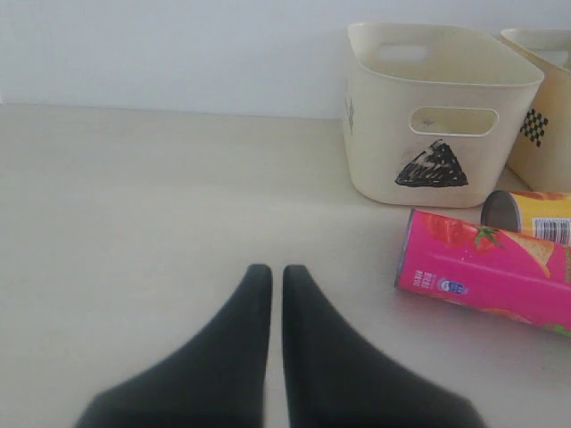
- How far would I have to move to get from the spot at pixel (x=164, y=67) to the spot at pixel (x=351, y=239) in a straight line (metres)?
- I'd say 0.385 metres.
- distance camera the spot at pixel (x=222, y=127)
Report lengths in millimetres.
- Depth: 633 millimetres.
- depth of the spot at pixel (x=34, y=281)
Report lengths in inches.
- Depth: 14.4 inches.
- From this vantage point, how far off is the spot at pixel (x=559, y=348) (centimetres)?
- 33.4 centimetres from the camera.
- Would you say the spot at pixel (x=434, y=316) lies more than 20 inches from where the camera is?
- no
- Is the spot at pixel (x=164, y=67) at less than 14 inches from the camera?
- no
